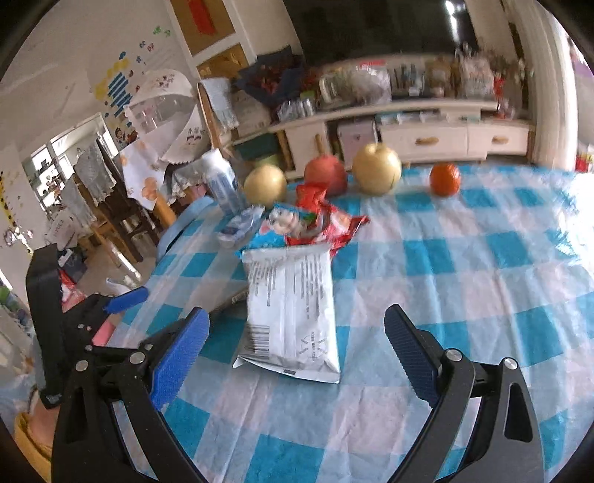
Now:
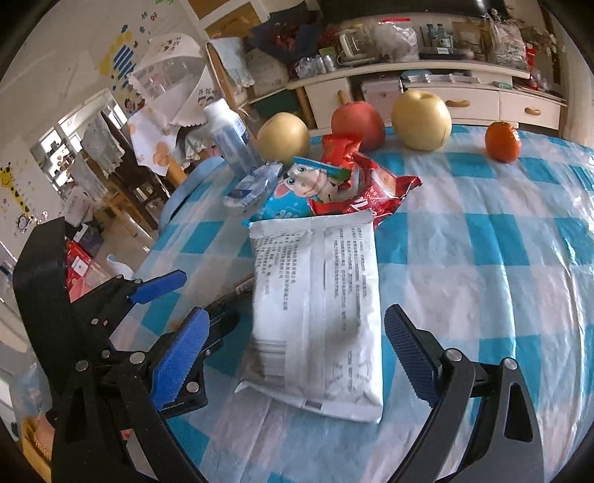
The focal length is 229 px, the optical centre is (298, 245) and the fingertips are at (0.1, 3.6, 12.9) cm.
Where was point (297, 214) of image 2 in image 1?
[276, 246]
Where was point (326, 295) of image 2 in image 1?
[296, 297]
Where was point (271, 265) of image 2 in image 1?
[259, 278]
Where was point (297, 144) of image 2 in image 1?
[277, 191]
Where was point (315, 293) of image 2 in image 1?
[288, 296]
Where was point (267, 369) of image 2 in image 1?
[257, 344]
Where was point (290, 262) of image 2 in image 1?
[271, 277]
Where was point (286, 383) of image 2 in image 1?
[270, 354]
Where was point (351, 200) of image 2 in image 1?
[315, 236]
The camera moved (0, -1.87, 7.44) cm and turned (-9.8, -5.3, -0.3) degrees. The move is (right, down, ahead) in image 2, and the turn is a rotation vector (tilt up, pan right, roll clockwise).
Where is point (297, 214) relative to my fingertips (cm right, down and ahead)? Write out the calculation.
In image 1: (276, 246)
Lens distortion: small
Corrected for the turn = (276, 246) rotated by (9.8, 5.3, 0.3) degrees = (297, 206)
Disparity in y = 206 - 214 = -8 px, too small to triangulate
Depth ≈ 21.5 cm
Right of the camera = (x - centre x) * depth / focal length = (297 - 298) * 21.5 / 229 = -0.1 cm
Down from the camera = (y - centre y) * depth / focal length = (214 - 245) * 21.5 / 229 = -2.9 cm
From the fingertips = (right, down, depth) - fingertips = (-0.1, -2.9, 21.5) - (0.1, 3.6, 12.9) = (-0.2, -6.5, 8.6) cm
Is that point where the fingertips would close? no
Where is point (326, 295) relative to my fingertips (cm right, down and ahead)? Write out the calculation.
In image 1: (296, 297)
Lens distortion: small
Corrected for the turn = (296, 297) rotated by (9.8, 5.3, 0.3) degrees = (317, 257)
Disparity in y = 257 - 295 = -38 px
Pixels from centre = 257 - 245 = 12 px
Depth = (focal length * move down - pixels from centre * move ahead) / disparity = (229 * (-1.87) - 12 * 7.44) / (-38) = (-428.23 - 89.28) / (-38) = -517.51 / (-38) = 13.6 cm
Right of the camera = (x - centre x) * depth / focal length = (326 - 298) * 13.6 / 229 = 1.7 cm
Down from the camera = (y - centre y) * depth / focal length = (295 - 245) * 13.6 / 229 = 3.0 cm
From the fingertips = (right, down, depth) - fingertips = (1.7, 3.0, 13.6) - (0.1, 3.6, 12.9) = (1.6, -0.6, 0.7) cm
Is that point where the fingertips would close? maybe
